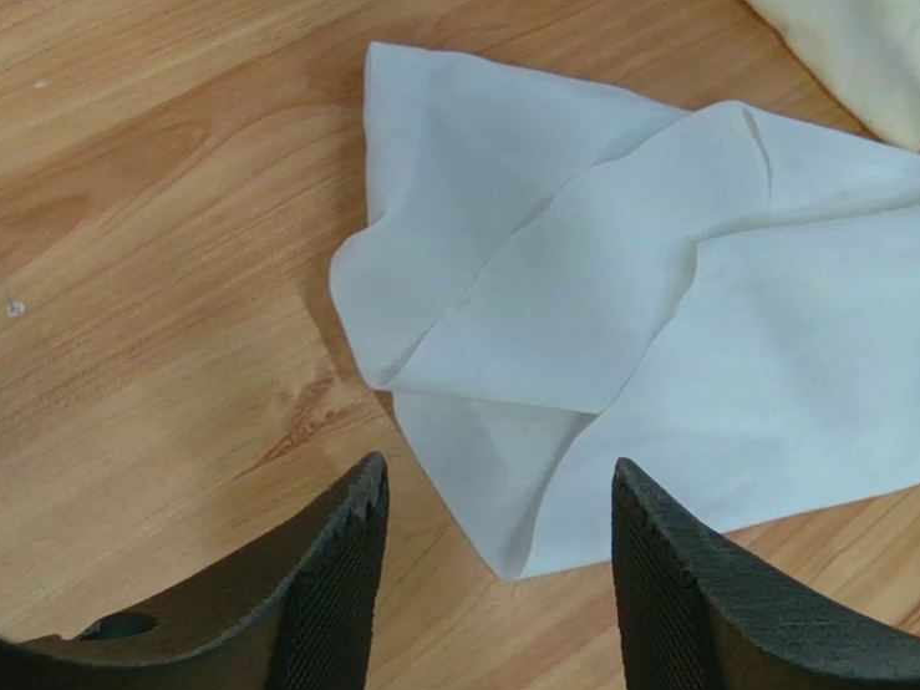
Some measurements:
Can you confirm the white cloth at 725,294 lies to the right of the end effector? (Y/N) Y
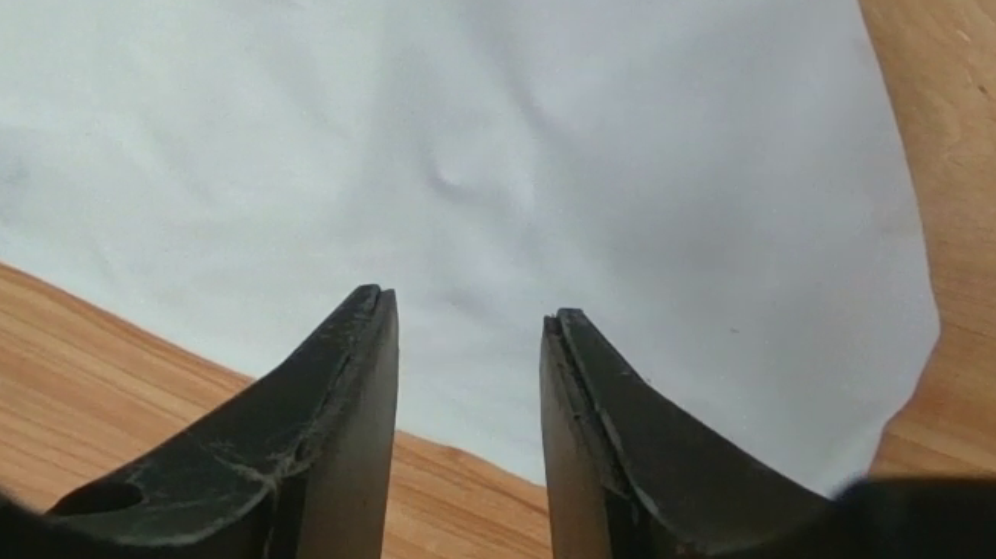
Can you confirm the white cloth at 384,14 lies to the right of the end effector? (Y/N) N
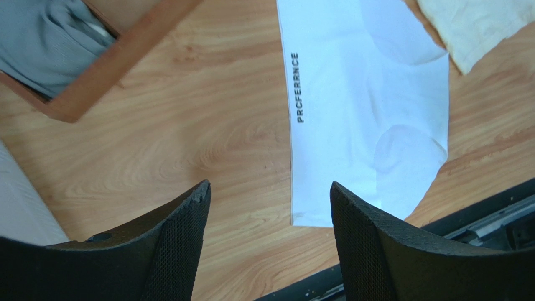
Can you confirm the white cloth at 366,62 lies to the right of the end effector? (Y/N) Y
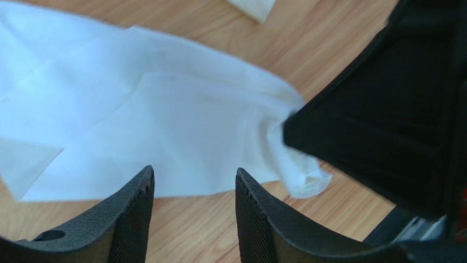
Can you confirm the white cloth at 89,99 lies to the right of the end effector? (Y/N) N
